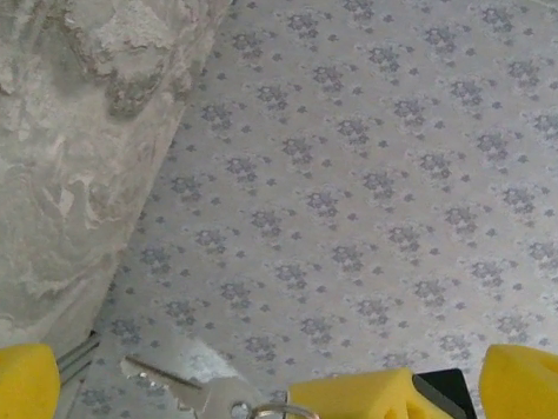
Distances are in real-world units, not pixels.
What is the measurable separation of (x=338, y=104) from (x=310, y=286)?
0.272 m

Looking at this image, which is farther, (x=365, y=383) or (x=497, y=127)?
(x=497, y=127)

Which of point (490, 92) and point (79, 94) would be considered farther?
point (490, 92)

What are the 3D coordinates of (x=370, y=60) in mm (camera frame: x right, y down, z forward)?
(134, -220, 680)

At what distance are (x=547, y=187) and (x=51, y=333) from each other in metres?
0.683

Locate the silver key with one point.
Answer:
[187, 388]

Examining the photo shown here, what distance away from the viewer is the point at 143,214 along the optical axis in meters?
0.683

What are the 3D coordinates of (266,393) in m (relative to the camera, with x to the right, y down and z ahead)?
(-0.019, 0.272, 0.689)

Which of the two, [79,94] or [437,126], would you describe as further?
[437,126]

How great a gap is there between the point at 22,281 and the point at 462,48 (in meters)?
0.641

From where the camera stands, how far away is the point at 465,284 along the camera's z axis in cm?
68.6

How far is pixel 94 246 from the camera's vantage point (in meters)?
0.499

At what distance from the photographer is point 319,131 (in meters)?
0.682

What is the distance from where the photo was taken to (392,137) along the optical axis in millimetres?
682

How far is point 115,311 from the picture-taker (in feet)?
2.244

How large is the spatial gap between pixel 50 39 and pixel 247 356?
20.98 inches

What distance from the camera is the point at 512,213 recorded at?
683mm

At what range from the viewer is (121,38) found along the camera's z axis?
0.360 m
